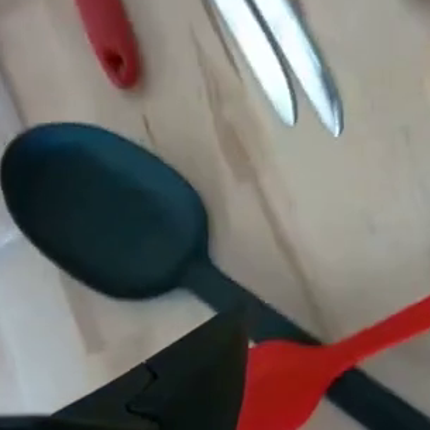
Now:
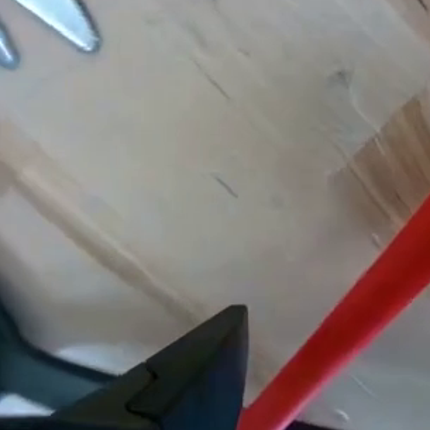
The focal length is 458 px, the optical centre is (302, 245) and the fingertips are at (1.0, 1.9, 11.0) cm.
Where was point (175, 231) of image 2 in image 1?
[329, 240]
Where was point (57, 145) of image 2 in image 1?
[289, 171]
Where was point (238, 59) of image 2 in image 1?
[407, 168]
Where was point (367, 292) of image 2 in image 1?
[423, 309]
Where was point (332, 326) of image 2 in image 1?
[395, 320]
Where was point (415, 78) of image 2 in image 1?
out of view
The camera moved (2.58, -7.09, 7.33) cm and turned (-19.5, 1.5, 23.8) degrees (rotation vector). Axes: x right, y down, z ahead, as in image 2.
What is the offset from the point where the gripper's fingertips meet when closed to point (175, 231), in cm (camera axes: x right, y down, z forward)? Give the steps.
Same point in image 1: (329, 240)
Lens distortion: small
Corrected for the turn = (329, 240) rotated by (19.5, -1.5, -23.8) degrees = (280, 73)
Parallax in y = 73 - 231 = -158 px
Pixels from centre = 73 - 245 = -172 px
Depth = (focal length · move down - pixels from centre · move ahead) / parallax = (458 · (-7.09) - (-172) · 7.33) / (-158) = (-3247.22 - (-1260.76)) / (-158) = -1986.46 / (-158) = 12.6 cm
Right of the camera = (x - centre x) · depth / focal length = (175 - 302) · 12.6 / 458 = -3.5 cm
Down from the camera = (y - centre y) · depth / focal length = (231 - 245) · 12.6 / 458 = -0.4 cm
From the fingertips = (right, down, depth) - fingertips = (-3.5, -0.4, 12.6) - (1.0, 1.9, 11.0) = (-4.5, -2.3, 1.6) cm
If I closed now, would that point be between the fingertips? no
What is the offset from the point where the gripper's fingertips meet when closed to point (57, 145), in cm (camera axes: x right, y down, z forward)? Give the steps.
Same point in image 1: (289, 171)
Lens distortion: small
Corrected for the turn = (289, 171) rotated by (19.5, -1.5, -23.8) degrees = (208, 16)
Parallax in x = 208 - 57 = 151 px
Pixels from centre = 208 - 302 = -94 px
Depth = (focal length · move right - pixels from centre · move ahead) / parallax = (458 · 2.58 - (-94) · 7.33) / 151 = (1181.64 - (-689.02)) / 151 = 1870.66 / 151 = 12.4 cm
Right of the camera = (x - centre x) · depth / focal length = (57 - 302) · 12.4 / 458 = -6.6 cm
Down from the camera = (y - centre y) · depth / focal length = (145 - 245) · 12.4 / 458 = -2.7 cm
From the fingertips = (right, down, depth) - fingertips = (-6.6, -2.7, 12.4) - (1.0, 1.9, 11.0) = (-7.6, -4.6, 1.4) cm
If I closed now, would that point be between the fingertips? no
